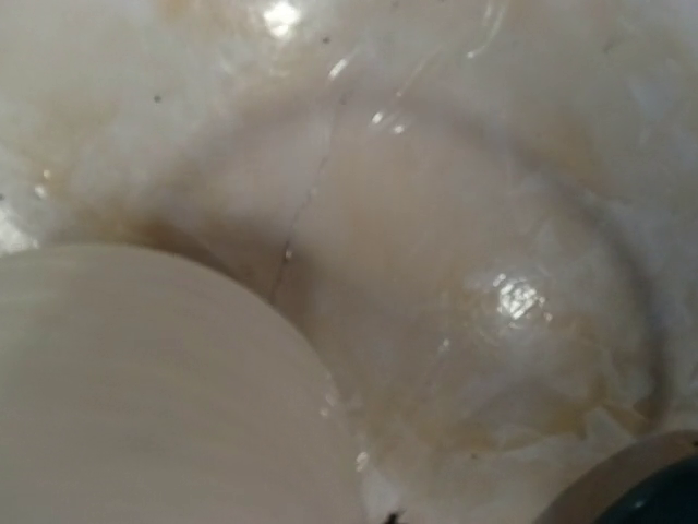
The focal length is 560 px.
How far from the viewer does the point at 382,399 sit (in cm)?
13.4

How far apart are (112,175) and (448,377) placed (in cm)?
9.2

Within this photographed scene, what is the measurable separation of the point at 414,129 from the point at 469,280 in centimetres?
3.8

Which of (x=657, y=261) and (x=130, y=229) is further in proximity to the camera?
(x=657, y=261)

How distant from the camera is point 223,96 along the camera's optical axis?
11.5 cm

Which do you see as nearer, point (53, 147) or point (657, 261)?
point (53, 147)

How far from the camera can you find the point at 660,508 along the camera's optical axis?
122 mm

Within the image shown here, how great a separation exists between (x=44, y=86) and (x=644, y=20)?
0.14m

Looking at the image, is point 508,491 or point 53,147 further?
point 508,491

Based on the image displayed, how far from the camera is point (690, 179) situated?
0.14 m

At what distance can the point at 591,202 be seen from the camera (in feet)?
0.44

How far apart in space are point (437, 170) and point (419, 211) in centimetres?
1.0

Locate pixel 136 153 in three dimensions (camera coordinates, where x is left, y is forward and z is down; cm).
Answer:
(4.5, 11.5, -2.4)

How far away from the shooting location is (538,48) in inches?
4.87

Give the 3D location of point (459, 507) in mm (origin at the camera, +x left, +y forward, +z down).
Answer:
(-32, 144, 67)

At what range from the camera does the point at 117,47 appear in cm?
11.0

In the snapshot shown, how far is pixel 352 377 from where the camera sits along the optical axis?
13.2 cm

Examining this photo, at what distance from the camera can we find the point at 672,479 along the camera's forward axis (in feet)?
0.42

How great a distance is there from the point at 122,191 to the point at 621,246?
0.12 meters

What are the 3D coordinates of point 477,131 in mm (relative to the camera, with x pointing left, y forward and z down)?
(-31, 125, -30)

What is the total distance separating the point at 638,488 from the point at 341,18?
139 millimetres
